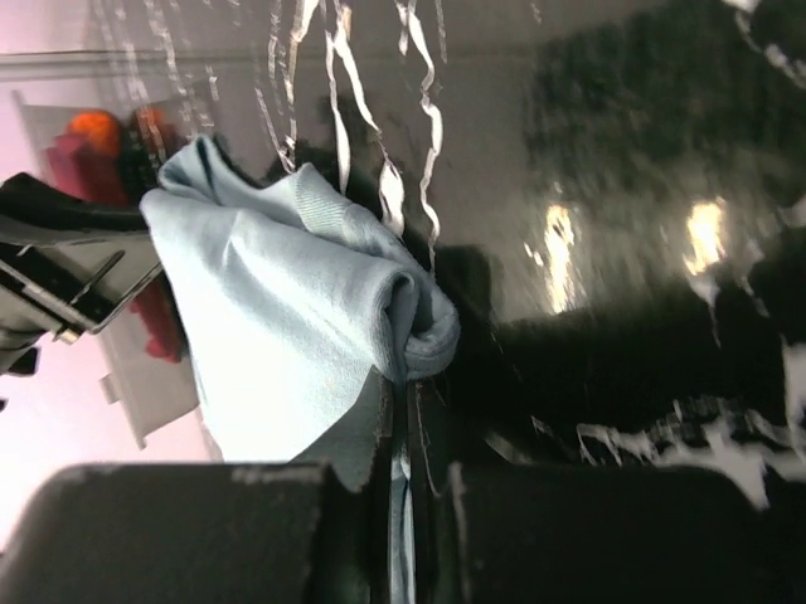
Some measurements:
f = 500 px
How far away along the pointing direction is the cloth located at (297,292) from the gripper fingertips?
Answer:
2.2 centimetres.
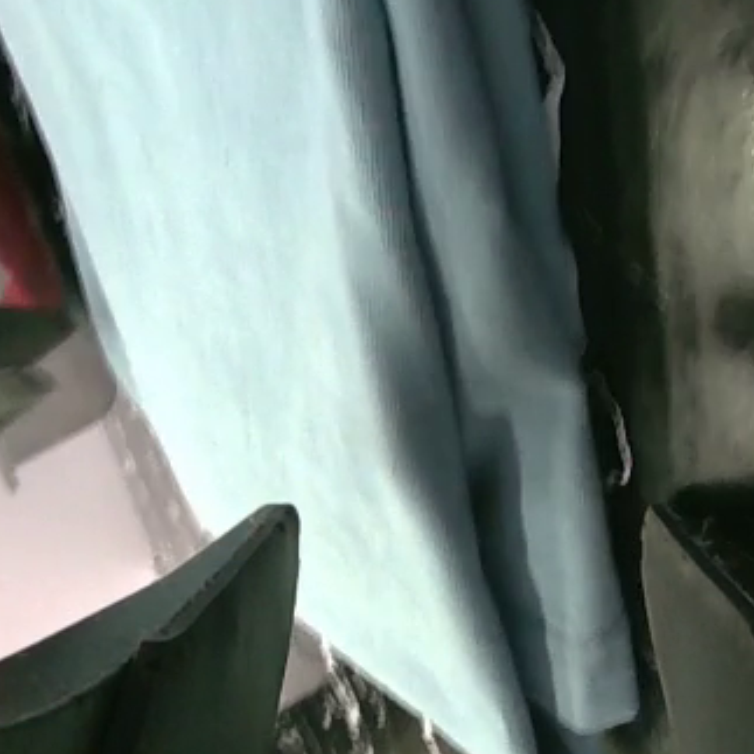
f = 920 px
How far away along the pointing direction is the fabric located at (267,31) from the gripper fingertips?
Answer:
5.8 centimetres.
